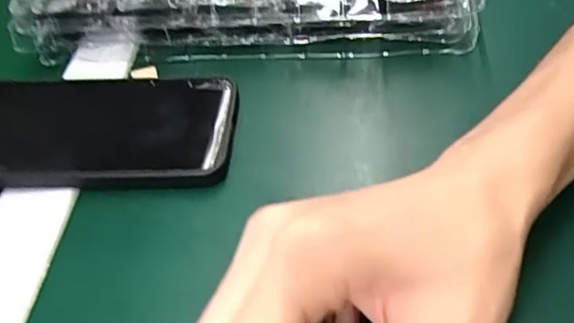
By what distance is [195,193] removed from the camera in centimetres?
31.4

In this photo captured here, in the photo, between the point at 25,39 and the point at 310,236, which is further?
the point at 25,39

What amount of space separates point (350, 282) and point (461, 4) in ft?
0.736

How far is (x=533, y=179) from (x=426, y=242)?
2.38 inches

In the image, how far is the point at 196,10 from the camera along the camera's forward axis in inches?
14.64

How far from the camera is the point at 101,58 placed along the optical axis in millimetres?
402

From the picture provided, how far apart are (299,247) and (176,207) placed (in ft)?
0.482

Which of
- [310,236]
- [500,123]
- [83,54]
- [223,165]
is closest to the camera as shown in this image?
[310,236]

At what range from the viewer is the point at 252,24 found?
36.4cm

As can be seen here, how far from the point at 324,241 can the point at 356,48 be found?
0.711ft

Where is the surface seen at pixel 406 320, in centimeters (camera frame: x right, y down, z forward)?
(3.8, 5.1, 18.7)

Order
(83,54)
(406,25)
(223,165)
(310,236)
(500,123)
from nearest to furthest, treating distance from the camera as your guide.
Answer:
(310,236), (500,123), (223,165), (406,25), (83,54)

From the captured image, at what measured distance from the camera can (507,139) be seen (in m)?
0.234

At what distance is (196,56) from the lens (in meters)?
0.388

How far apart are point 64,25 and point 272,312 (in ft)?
0.926

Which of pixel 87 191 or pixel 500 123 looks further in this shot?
pixel 87 191

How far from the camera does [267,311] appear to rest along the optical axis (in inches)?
7.09

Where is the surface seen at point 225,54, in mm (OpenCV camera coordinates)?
(-39, -67, 386)

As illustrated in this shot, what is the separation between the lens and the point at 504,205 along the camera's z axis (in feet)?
0.691

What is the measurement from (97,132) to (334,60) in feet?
0.488

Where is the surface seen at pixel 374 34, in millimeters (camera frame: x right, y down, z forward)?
(54, -77, 367)

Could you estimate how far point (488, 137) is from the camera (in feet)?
0.786

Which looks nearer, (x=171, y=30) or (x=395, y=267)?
(x=395, y=267)
